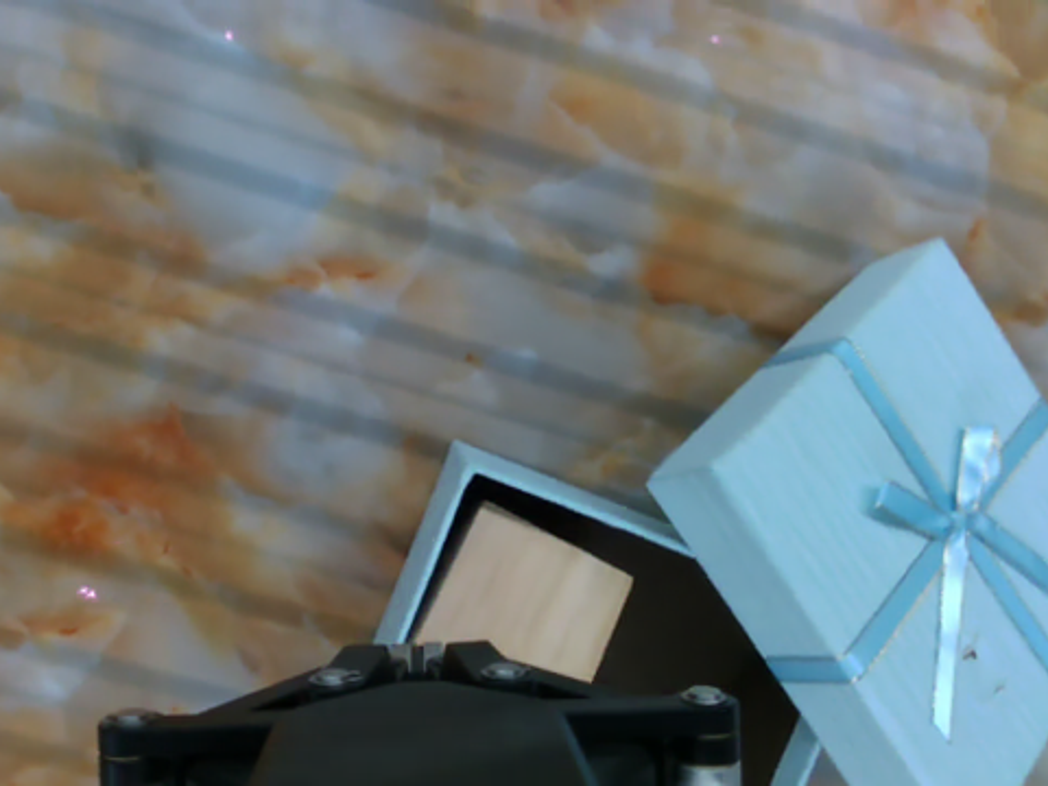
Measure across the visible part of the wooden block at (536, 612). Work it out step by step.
Real size ≈ 5.9 cm
Opposite edges: (448, 570), (606, 646)
Size in pixels = sqrt((606 - 448)^2 + (646 - 570)^2) = 175 px
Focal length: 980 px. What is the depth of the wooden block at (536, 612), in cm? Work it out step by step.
Depth = focal length * real size / size in pixels = 980 * 5.9 / 175 = 33.0 cm
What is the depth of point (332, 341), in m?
0.382
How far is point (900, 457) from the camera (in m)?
0.326
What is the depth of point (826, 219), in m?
0.387
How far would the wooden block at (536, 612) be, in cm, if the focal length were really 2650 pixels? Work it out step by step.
Depth = focal length * real size / size in pixels = 2650 * 5.9 / 175 = 89.3 cm
